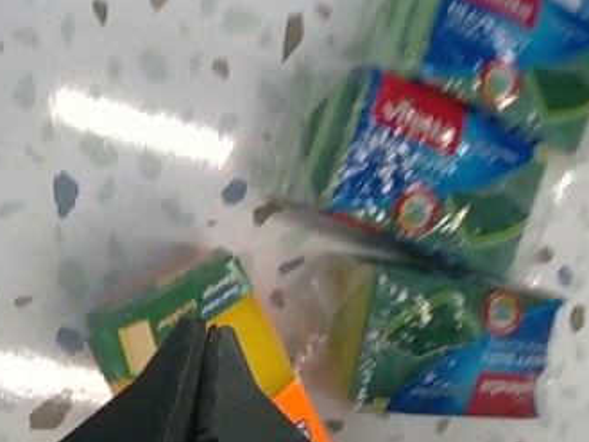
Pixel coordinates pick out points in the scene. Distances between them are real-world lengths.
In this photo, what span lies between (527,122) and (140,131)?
0.654ft

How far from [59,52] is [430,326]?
225 mm

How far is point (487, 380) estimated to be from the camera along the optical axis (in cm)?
37.1

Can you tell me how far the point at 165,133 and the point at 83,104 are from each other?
43 mm

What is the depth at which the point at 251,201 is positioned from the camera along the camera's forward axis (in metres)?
0.38

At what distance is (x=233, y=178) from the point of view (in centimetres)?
37.1

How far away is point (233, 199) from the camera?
14.64 inches

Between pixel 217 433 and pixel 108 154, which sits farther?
pixel 108 154

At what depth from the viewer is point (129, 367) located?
0.28m

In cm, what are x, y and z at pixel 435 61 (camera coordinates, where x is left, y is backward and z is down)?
(-6.8, -34.3, -7.7)

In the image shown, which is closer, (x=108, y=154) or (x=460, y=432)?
(x=108, y=154)

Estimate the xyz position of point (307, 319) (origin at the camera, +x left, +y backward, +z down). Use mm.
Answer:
(-7, -398, 56)

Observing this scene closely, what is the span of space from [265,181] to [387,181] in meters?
0.07

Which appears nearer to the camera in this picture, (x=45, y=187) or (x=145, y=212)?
(x=45, y=187)

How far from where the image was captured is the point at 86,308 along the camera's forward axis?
343 millimetres

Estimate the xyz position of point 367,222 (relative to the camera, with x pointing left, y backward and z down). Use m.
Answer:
(-0.034, -0.336, 0.001)

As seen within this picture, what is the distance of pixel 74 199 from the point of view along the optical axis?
0.34 m

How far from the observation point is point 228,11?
0.36 m

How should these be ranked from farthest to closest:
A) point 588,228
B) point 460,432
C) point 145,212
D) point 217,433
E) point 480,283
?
point 588,228 → point 460,432 → point 480,283 → point 145,212 → point 217,433

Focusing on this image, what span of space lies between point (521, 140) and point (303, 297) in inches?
5.66

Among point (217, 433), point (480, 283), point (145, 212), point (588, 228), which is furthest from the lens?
point (588, 228)

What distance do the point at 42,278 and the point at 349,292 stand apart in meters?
0.15

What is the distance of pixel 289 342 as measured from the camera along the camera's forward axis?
0.40 meters
